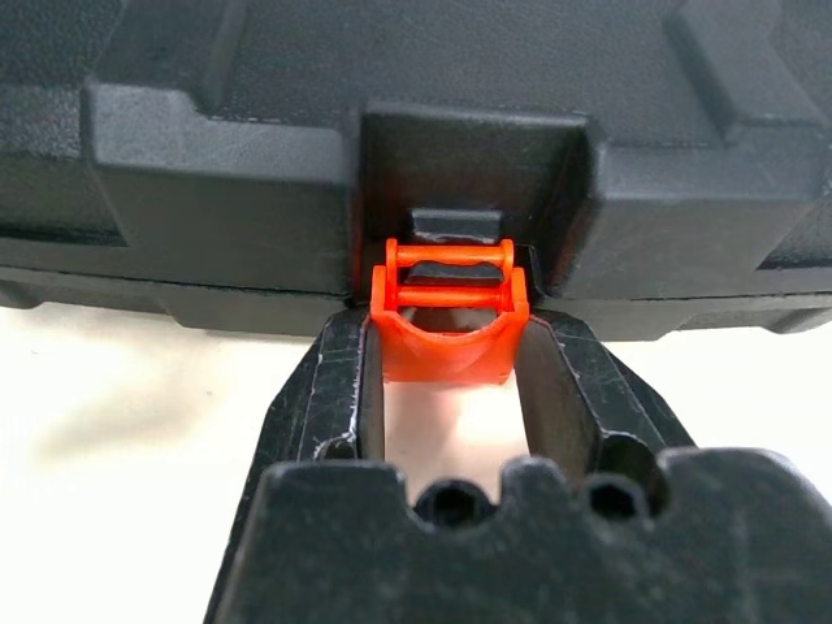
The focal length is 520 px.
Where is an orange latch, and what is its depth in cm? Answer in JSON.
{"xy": [477, 356], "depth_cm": 10.0}
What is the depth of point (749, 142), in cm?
7.5
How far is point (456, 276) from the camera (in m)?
0.093
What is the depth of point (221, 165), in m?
0.067
